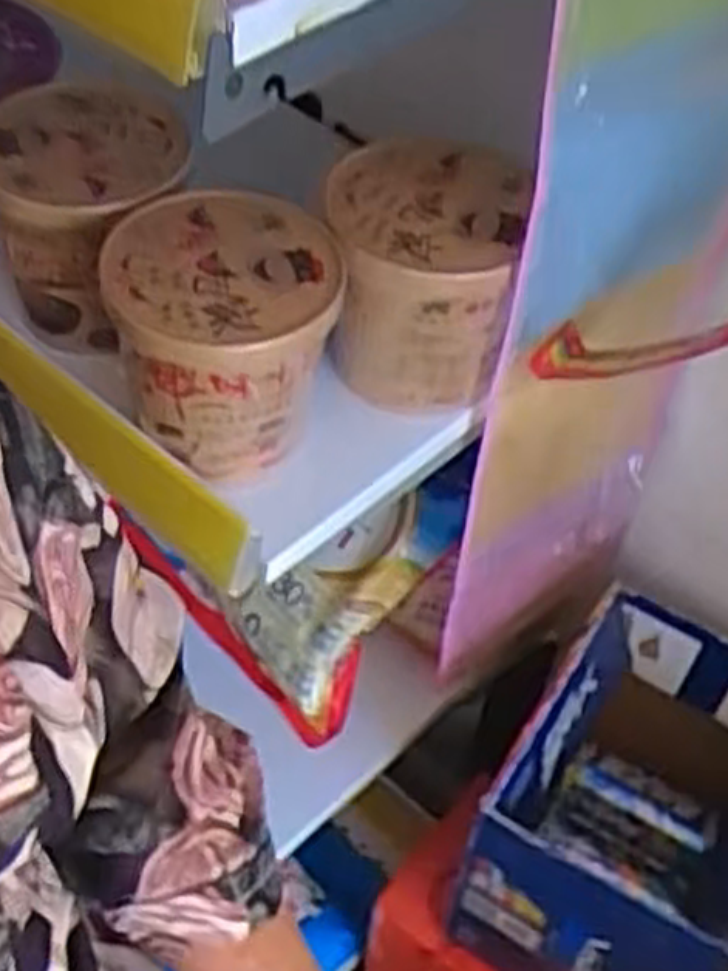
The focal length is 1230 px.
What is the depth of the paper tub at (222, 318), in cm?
61.9
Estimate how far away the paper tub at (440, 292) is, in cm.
66.1
